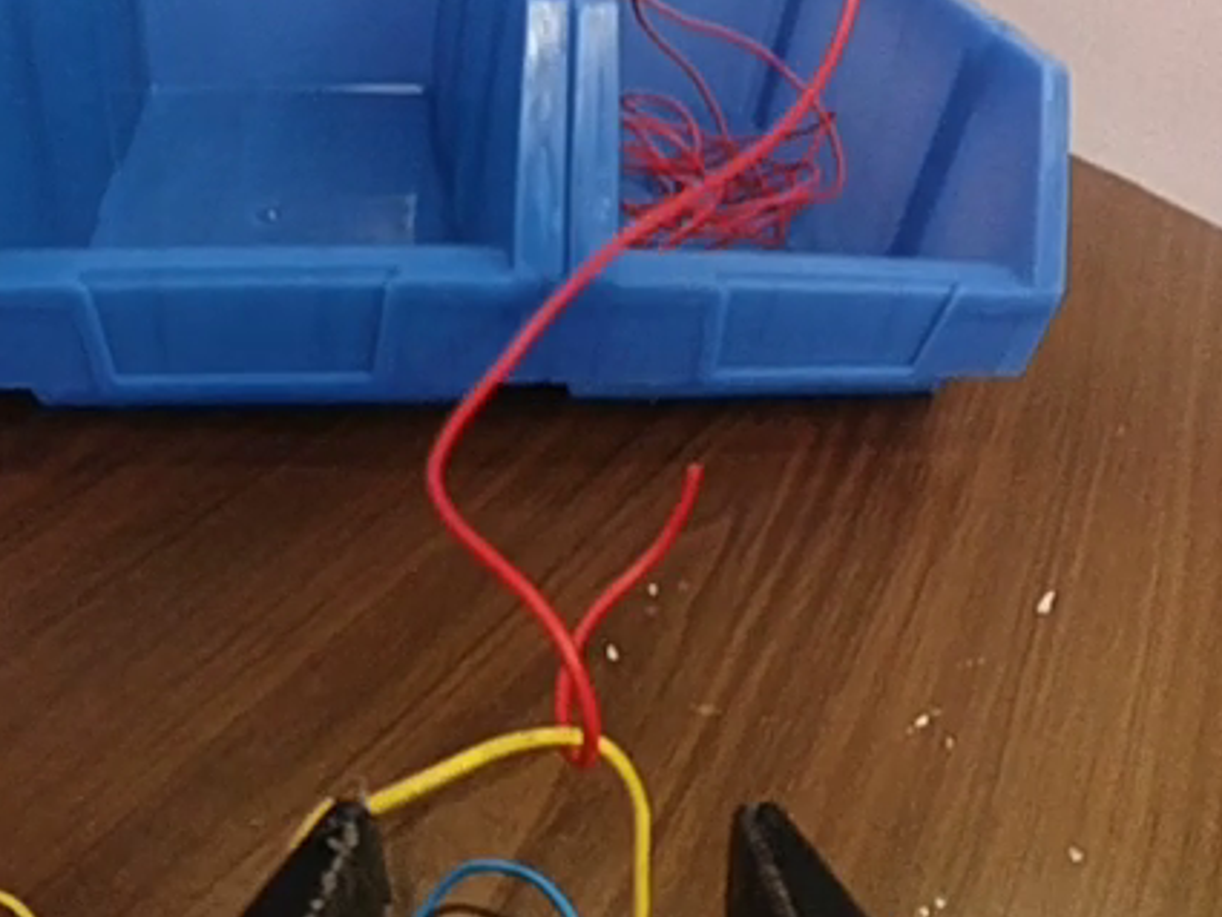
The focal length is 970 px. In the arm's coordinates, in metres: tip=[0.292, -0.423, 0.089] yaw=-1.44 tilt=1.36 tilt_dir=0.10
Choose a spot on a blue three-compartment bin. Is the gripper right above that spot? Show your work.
Blue three-compartment bin: at (64, 119)
Where the gripper would land: below the picture
Offset right in the picture: about -0.149 m
Offset up in the picture: about 0.214 m
Picture right, in the arm's axes = (cos(yaw), sin(yaw)) = (cos(-1.44), sin(-1.44)) = (0.130, -0.991)
Picture up, in the arm's axes = (-sin(yaw), cos(yaw)) = (0.991, 0.130)
Move = offset right * picture right + offset up * picture up = -0.149 * (0.130, -0.991) + 0.214 * (0.991, 0.130) = (0.193, 0.175) m
Target = tip + move = (0.292, -0.423) + (0.193, 0.175) = (0.485, -0.248) m
Distance to move = sqrt(0.193^2 + 0.175^2) = 0.261 m
Lined up (within 0.02 m)? 0.261 >= 0.02, so no
